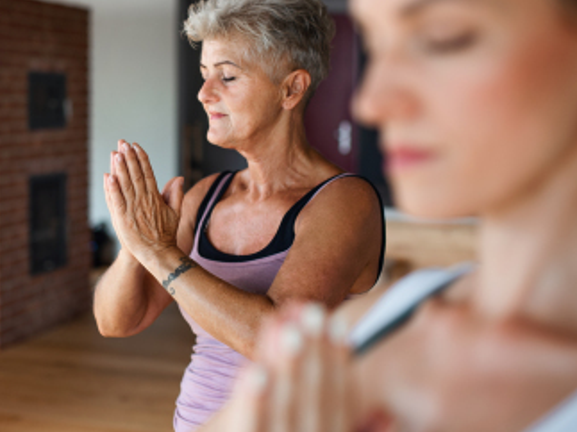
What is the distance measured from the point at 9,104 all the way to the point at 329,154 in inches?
123

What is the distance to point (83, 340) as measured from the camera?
17.7 feet

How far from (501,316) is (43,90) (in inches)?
204

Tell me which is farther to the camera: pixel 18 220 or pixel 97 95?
pixel 97 95

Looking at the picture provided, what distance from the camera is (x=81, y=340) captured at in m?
5.39

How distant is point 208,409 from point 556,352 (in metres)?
1.04

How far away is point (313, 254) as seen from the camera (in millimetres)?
1544

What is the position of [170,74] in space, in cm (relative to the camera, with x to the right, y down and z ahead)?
(-104, -125, 759)

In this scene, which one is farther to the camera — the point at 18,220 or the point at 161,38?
the point at 161,38

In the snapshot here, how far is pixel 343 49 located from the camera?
7408 millimetres

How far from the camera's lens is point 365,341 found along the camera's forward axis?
81cm

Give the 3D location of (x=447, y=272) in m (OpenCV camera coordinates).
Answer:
(0.15, 0.05, 0.84)

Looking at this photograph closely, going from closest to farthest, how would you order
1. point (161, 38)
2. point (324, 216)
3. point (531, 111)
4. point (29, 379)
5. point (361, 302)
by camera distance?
1. point (531, 111)
2. point (361, 302)
3. point (324, 216)
4. point (29, 379)
5. point (161, 38)

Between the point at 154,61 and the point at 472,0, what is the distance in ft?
23.8

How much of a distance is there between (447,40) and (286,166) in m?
1.13

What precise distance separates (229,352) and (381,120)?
3.42 feet

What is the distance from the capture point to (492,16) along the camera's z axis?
1.98 feet

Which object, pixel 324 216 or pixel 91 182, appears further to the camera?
pixel 91 182

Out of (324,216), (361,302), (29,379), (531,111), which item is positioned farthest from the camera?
(29,379)

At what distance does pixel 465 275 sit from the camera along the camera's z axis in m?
0.83

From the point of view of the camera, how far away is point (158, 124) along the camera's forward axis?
301 inches

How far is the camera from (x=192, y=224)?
5.91 ft

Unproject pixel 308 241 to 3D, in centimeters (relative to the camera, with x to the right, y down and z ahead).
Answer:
(3, 5, 156)
